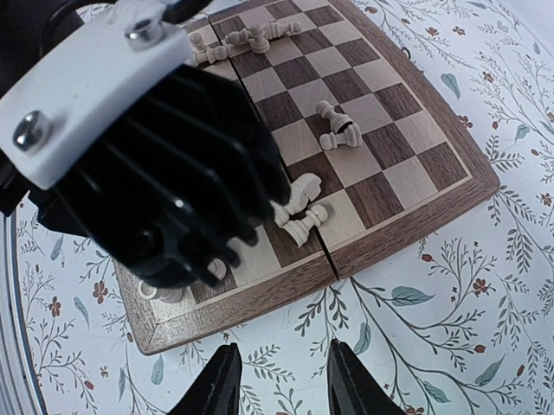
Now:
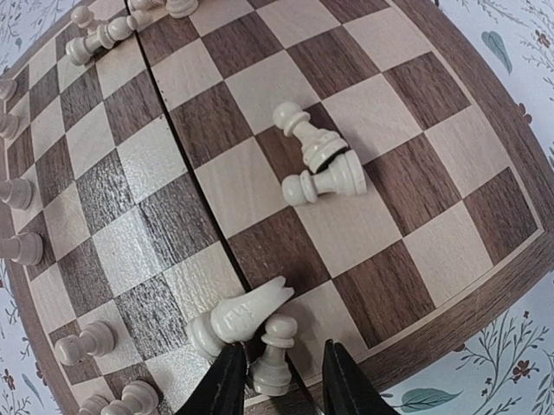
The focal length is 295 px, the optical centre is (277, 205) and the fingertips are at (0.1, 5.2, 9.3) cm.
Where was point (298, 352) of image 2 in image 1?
[324, 229]
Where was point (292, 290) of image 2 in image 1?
[323, 185]
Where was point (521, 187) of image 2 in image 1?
[454, 152]
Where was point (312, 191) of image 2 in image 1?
[335, 142]
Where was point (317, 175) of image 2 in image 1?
[337, 134]
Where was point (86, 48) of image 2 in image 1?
[196, 59]
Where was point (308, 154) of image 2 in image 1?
[333, 123]
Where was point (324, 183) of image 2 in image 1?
[341, 138]
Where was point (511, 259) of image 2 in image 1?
[450, 189]
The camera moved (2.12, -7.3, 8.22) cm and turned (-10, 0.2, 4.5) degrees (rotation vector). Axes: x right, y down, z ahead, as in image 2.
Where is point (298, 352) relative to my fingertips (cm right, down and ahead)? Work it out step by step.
In image 1: (324, 229)
Lens distortion: too large to triangulate
Estimated depth ≈ 9.9 cm
Right of the camera ≈ 0.8 cm
Down from the camera ≈ 5.4 cm
From the fingertips = (right, down, depth) - fingertips = (0.8, 5.4, 9.9) - (0.1, 5.2, 9.3) = (0.7, 0.2, 0.6) cm
Would the fingertips close on that exact spot? yes
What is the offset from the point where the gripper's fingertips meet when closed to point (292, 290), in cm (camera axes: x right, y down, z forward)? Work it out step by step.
In image 1: (323, 185)
Lens distortion: small
With the camera's turn undone = (323, 185) rotated by (10, -0.2, -4.5) degrees = (319, 129)
Parallax in y = 129 - 290 = -161 px
Pixels from centre = 129 - 205 = -76 px
Depth = (focal length × move down - pixels from centre × move ahead) / parallax = (295 × (-7.3) - (-76) × 8.22) / (-161) = (-2153.5 - (-624.72)) / (-161) = -1528.78 / (-161) = 9.5 cm
Right of the camera = (x - centre x) × depth / focal length = (292 - 277) × 9.5 / 295 = 0.5 cm
Down from the camera = (y - centre y) × depth / focal length = (290 - 205) × 9.5 / 295 = 2.7 cm
From the fingertips = (right, down, depth) - fingertips = (0.5, 2.7, 9.5) - (0.1, 5.2, 9.3) = (0.4, -2.5, 0.2) cm
Would the fingertips close on that exact spot? no
